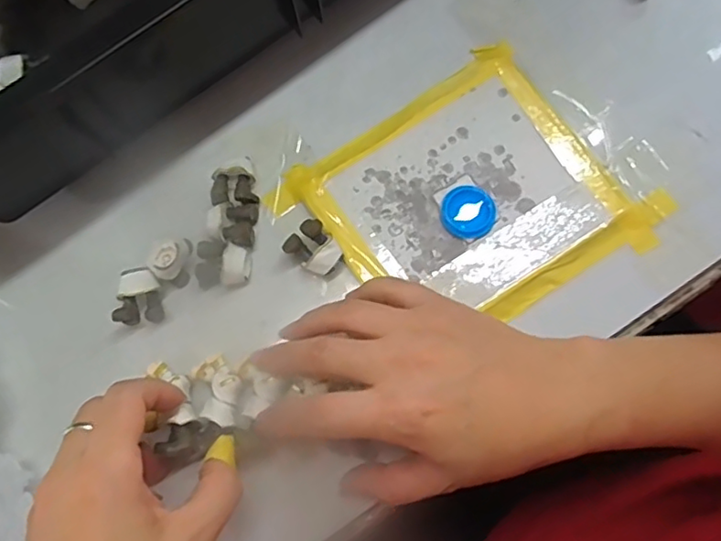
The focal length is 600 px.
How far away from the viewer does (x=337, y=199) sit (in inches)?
13.34

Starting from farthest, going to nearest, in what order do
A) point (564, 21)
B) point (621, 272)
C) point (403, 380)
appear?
1. point (564, 21)
2. point (621, 272)
3. point (403, 380)

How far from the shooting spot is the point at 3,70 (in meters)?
0.326

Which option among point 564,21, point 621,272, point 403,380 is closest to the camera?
point 403,380

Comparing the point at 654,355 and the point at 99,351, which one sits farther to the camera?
the point at 99,351

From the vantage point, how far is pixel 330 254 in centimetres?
31.9

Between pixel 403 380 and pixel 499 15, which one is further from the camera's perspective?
pixel 499 15

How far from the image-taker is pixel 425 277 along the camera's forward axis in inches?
12.93

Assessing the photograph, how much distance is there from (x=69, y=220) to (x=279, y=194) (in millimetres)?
129

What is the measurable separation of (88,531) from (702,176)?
0.345 m

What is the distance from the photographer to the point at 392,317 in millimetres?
283

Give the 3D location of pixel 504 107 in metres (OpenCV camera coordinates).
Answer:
(0.085, -0.096, 0.345)

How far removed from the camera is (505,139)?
34.1 cm

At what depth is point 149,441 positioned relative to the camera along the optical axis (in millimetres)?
312

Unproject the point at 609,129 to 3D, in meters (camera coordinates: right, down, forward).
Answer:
(0.144, -0.082, 0.341)

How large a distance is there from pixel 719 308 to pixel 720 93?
459 mm

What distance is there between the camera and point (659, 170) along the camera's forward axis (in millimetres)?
336

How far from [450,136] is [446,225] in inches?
2.14

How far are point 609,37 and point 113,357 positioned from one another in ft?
1.128

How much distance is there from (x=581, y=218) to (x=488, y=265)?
0.058 m

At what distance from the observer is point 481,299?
12.76 inches

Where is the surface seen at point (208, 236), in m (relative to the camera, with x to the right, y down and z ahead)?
(-0.085, -0.019, 0.331)

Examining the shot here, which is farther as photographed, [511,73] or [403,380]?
[511,73]
